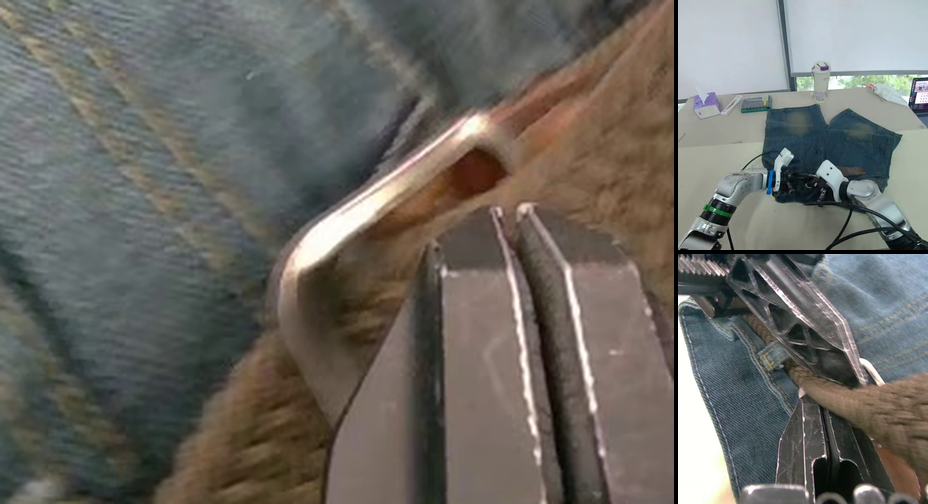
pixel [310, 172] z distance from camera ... 13.1 cm.
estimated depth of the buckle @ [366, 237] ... 12.0 cm.
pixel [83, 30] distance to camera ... 11.7 cm.
